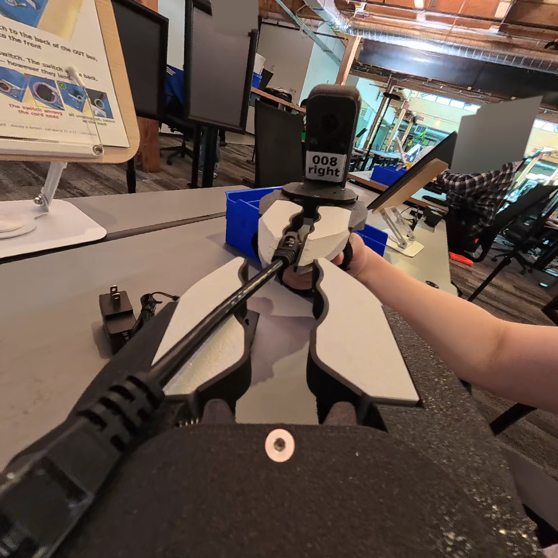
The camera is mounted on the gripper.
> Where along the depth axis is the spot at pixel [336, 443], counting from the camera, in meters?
0.050 meters.
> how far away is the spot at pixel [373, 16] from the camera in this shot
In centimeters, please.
452.9 centimeters.
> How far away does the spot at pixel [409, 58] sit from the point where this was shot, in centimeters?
485.8 centimeters.
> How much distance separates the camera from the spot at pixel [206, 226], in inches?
21.4 inches.
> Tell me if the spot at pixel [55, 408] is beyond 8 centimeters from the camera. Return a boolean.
True
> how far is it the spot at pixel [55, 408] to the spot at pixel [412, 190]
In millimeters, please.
1050 millimeters.
